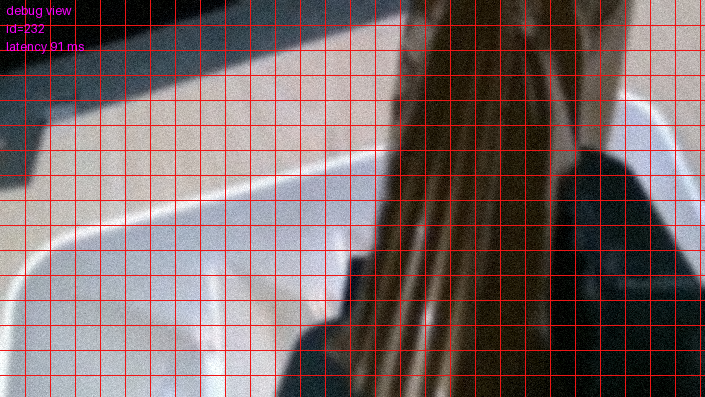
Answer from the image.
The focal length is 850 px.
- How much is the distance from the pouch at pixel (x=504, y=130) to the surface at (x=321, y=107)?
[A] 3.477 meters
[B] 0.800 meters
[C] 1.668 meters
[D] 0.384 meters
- [D]
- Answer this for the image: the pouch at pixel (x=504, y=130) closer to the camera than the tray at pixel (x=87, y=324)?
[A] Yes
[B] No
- [A]
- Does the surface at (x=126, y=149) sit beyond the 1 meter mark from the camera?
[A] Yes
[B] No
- [B]
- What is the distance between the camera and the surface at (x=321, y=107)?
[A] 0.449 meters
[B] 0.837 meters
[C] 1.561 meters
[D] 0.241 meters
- [A]
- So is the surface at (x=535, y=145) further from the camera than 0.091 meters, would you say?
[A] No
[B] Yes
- [A]
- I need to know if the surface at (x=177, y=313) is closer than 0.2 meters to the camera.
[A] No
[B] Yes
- [A]
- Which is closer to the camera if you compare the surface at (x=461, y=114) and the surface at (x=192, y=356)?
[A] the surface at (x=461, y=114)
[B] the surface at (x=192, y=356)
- [A]
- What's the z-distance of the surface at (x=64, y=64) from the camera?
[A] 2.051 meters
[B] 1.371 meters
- [B]
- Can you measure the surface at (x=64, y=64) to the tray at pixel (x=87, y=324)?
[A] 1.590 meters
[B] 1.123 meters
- [B]
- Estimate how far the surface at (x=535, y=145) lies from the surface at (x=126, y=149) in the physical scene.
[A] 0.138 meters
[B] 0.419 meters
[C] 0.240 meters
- [B]
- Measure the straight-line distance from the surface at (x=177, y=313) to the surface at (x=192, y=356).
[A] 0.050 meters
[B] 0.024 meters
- [B]
